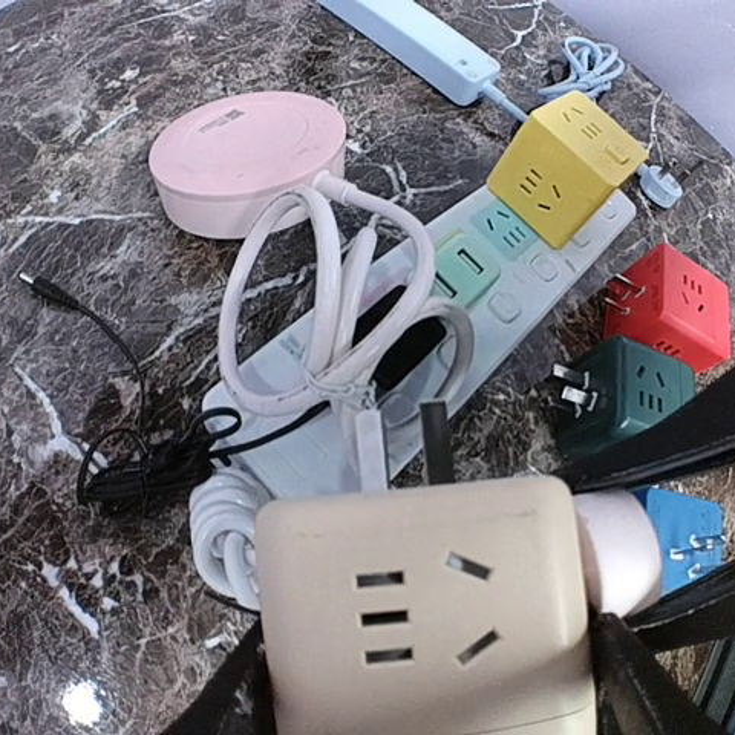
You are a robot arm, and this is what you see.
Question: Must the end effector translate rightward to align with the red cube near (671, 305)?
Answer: yes

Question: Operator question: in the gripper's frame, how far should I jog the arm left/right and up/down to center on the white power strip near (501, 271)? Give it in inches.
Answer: In the gripper's own frame, pointing the fingers straight at the white power strip near (501, 271) calls for a shift of 1.2 inches to the right and 0.9 inches up.

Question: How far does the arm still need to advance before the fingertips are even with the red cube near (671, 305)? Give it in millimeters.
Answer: Depth-wise, along the approach, the red cube near (671, 305) lies in front of the fingers by 203 millimeters.

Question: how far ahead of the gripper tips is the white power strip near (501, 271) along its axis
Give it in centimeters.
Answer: Counting only the direction the gripper points, the white power strip near (501, 271) is ahead of the jaw tips by 20.6 centimeters.

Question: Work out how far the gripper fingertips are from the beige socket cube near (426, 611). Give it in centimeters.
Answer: The gap from the gripper tips to the beige socket cube near (426, 611) is around 2.4 centimeters.

